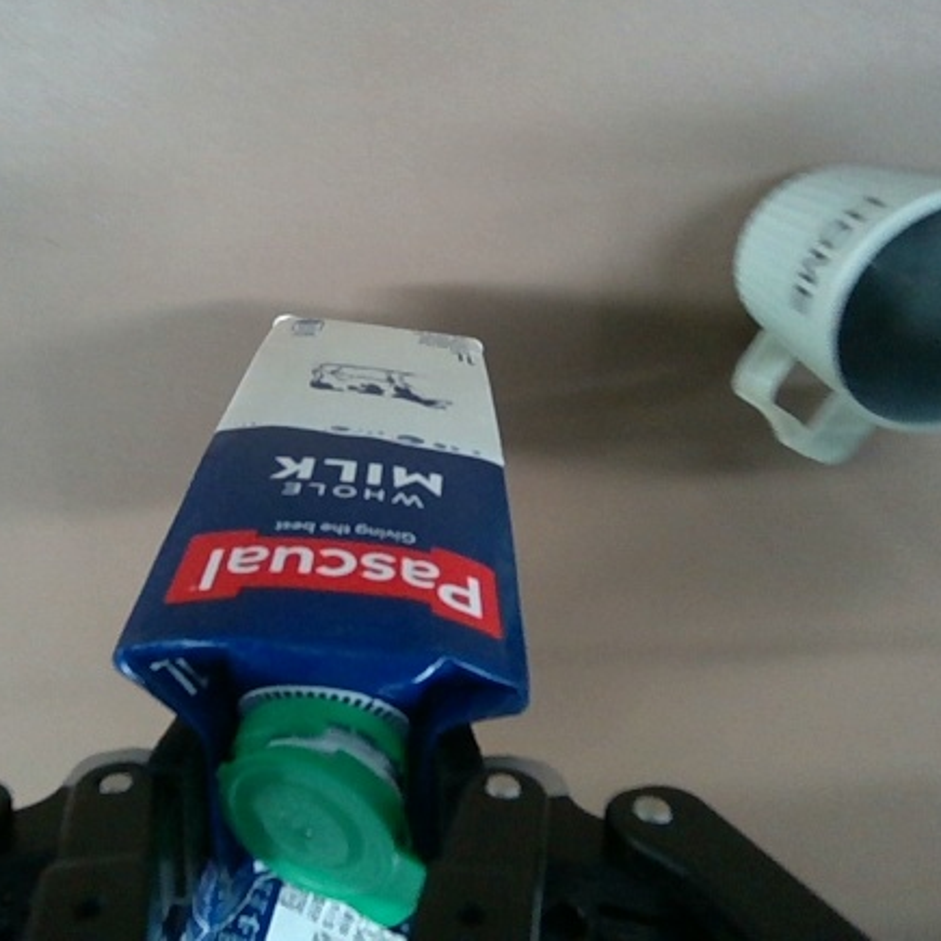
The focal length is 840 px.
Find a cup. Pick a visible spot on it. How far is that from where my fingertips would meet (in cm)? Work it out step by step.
Where the fingertips would meet: at (328, 748), depth ≈ 16.4 cm
Cup: at (881, 280), depth ≈ 35.5 cm
Forward = object depth - fingertip depth = 35.5 - 16.4 = 19.1 cm
Right of the fingertips ≈ 22.4 cm
Down from the fingertips ≈ -12.7 cm
Straight-line distance = √(forward² + right² + down²) = √(19.1² + 22.4² + (-12.7)²) = 32.1 cm
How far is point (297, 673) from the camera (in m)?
0.13
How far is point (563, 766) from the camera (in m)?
0.48
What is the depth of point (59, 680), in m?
0.47
